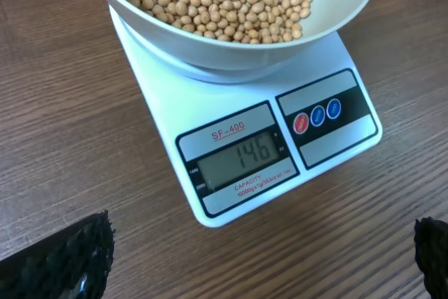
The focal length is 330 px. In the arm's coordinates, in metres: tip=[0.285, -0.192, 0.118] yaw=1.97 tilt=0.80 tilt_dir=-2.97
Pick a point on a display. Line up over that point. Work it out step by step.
Display: pixel (238, 161)
Where the gripper would land: (225, 229)
Offset right in the picture ≈ 0.005 m
Offset up in the picture ≈ 0.043 m
Picture right, in the arm's axes = (cos(yaw), sin(yaw)) = (cos(1.97), sin(1.97)) = (-0.389, 0.921)
Picture up, in the arm's axes = (-sin(yaw), cos(yaw)) = (-0.921, -0.389)
Move = offset right × picture right + offset up × picture up = 0.005 × (-0.389, 0.921) + 0.043 × (-0.921, -0.389) = (-0.042, -0.012) m
Target = tip + move = (0.285, -0.192) + (-0.042, -0.012) = (0.243, -0.204) m
Distance to move = √((-0.042)² + (-0.012)²) = 0.044 m
Lined up before moving (within 0.02 m)? 0.044 ≥ 0.02, so no
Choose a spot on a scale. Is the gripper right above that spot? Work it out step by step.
Scale: pixel (261, 127)
Where the gripper would land: (225, 229)
Offset right in the picture ≈ 0.019 m
Offset up in the picture ≈ 0.067 m
Picture right, in the arm's axes = (cos(yaw), sin(yaw)) = (cos(1.97), sin(1.97)) = (-0.389, 0.921)
Picture up, in the arm's axes = (-sin(yaw), cos(yaw)) = (-0.921, -0.389)
Move = offset right × picture right + offset up × picture up = 0.019 × (-0.389, 0.921) + 0.067 × (-0.921, -0.389) = (-0.069, -0.009) m
Target = tip + move = (0.285, -0.192) + (-0.069, -0.009) = (0.216, -0.201) m
Distance to move = √((-0.069)² + (-0.009)²) = 0.070 m
Lined up (within 0.02 m)? 0.070 ≥ 0.02, so no
